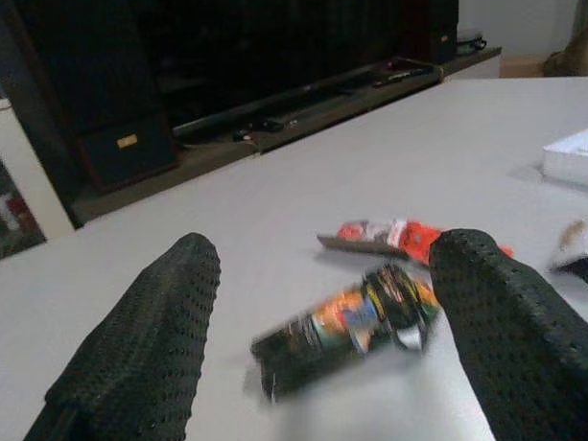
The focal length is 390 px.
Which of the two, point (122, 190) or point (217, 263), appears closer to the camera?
point (217, 263)

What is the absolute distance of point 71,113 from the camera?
85.4 centimetres

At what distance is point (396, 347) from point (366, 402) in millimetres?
44

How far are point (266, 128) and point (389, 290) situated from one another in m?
1.000

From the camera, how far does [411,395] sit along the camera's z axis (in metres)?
0.216

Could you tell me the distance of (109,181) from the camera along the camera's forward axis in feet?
3.025

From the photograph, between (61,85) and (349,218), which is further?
(61,85)

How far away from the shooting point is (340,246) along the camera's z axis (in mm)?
350

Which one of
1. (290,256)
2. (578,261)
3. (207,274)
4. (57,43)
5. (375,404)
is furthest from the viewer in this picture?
(57,43)

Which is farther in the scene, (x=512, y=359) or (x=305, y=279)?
(x=305, y=279)

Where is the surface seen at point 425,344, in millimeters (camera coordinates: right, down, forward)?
(83, 79, 244)

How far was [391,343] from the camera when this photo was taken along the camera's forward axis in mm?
251

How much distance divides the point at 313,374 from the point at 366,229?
0.543ft

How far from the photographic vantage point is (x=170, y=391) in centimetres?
6.7

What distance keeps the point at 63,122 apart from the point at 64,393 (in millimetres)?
970

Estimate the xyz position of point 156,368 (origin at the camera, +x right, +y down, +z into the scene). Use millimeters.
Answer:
(-22, 24, 62)

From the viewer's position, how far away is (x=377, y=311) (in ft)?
0.745

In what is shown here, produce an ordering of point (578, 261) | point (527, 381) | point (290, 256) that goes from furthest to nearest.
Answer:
point (290, 256) → point (578, 261) → point (527, 381)

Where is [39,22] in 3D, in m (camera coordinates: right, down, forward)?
(-0.528, -0.412, 0.800)

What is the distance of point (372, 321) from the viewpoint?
0.743 feet

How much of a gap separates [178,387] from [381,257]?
0.912ft

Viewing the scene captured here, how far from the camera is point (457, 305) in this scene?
8.8 cm
